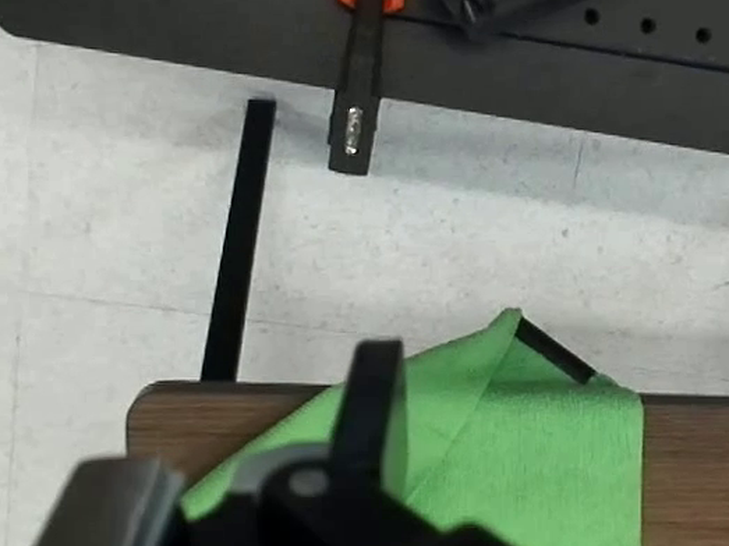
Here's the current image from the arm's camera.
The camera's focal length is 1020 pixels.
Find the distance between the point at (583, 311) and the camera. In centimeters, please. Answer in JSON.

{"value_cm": 119.7}

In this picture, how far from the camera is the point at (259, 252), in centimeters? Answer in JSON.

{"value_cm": 119.2}

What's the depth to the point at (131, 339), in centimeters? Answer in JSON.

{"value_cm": 120.9}

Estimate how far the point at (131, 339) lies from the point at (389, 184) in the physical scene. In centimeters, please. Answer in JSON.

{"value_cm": 34.0}

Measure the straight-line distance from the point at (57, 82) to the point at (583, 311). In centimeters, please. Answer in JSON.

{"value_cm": 63.3}

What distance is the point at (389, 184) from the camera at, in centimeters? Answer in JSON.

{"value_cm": 116.6}

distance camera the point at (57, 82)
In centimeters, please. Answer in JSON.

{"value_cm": 114.3}

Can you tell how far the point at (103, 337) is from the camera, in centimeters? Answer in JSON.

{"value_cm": 121.0}

